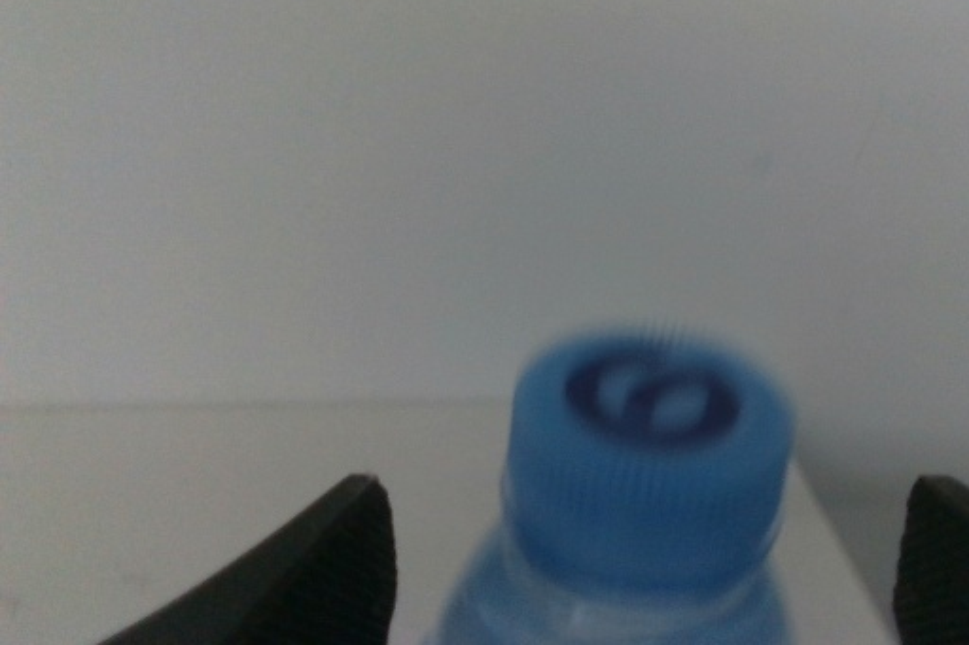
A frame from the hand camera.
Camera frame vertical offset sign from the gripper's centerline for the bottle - Down
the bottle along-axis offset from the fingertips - 14.0 cm
